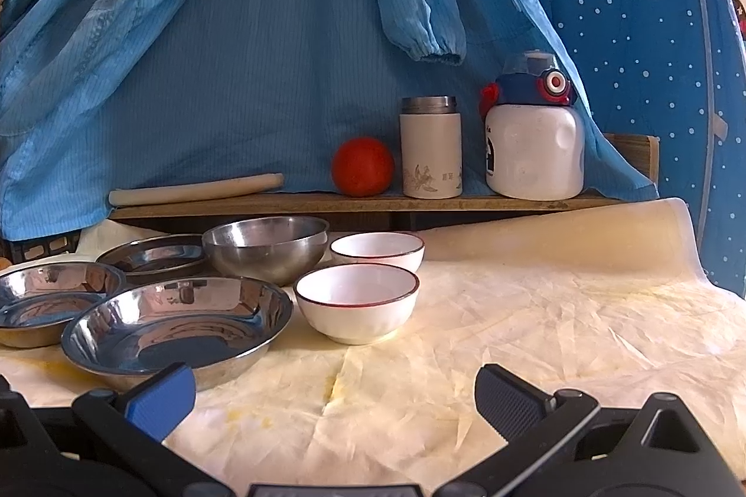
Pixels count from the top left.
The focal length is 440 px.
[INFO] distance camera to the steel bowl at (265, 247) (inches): 15.2
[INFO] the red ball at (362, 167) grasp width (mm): 73
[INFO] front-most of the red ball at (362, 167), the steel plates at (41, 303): steel plates
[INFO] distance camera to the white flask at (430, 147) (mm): 450
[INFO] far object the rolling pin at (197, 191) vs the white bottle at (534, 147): rolling pin
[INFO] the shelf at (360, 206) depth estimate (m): 0.485
